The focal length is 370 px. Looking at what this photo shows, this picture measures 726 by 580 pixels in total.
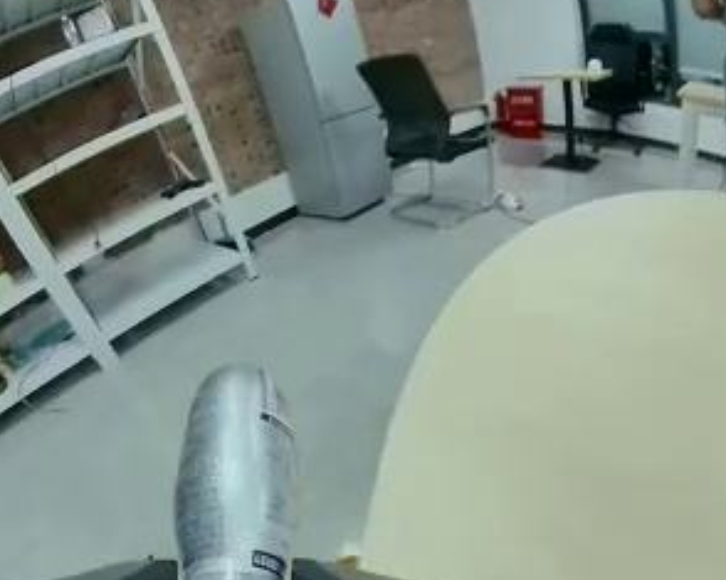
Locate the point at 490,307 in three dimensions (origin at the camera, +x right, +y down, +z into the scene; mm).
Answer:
(113, 13, 346)

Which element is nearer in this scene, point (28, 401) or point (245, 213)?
point (28, 401)

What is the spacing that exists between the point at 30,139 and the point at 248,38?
154.7 cm

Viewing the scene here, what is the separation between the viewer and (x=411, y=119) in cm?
224.8

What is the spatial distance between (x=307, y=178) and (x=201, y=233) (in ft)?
2.83

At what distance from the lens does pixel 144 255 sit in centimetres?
224.7

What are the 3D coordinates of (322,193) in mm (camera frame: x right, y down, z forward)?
(-272, -694, 2760)

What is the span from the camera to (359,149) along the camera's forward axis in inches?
104.24

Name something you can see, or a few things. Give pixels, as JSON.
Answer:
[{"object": "table", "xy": [660, 383]}, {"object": "bottle", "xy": [238, 467]}]

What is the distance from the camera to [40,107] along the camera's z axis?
1600mm

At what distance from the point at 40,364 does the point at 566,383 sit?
2.20 meters

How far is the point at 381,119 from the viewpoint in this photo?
2.72 meters

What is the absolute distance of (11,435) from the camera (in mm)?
1245

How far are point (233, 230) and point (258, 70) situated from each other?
4.202ft

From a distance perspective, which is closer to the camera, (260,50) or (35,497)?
(35,497)

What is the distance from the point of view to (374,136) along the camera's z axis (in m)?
2.71

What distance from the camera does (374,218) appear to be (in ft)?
8.90

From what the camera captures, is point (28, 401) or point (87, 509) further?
point (28, 401)
